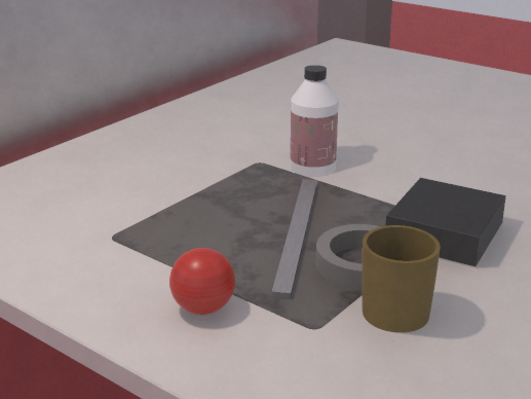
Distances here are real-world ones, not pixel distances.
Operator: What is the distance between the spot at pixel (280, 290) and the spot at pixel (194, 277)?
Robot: 0.11 m
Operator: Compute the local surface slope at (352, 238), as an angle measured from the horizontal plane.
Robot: 90 deg
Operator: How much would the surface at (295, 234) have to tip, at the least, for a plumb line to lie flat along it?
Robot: 90 deg
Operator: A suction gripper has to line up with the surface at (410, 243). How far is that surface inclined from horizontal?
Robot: 88 deg
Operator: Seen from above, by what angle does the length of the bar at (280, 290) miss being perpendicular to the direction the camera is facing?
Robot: 81 deg
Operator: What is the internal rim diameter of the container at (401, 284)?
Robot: 0.07 m
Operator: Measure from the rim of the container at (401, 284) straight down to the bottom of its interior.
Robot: 0.08 m
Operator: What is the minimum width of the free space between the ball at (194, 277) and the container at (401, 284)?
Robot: 0.13 m
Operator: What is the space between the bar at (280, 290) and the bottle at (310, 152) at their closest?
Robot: 0.03 m
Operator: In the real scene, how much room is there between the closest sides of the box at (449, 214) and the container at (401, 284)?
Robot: 0.09 m
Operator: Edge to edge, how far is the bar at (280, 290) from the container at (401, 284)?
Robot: 0.07 m
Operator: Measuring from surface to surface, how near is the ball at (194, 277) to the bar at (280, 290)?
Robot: 0.04 m
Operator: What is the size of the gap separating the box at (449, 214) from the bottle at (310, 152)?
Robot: 0.14 m
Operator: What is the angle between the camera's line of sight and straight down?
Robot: 64 deg
